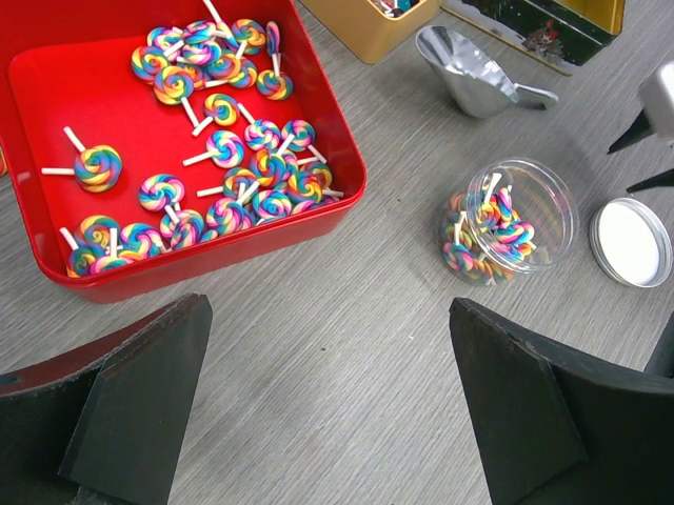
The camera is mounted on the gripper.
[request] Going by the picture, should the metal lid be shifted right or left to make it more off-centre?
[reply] right
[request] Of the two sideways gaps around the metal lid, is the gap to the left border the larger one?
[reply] yes
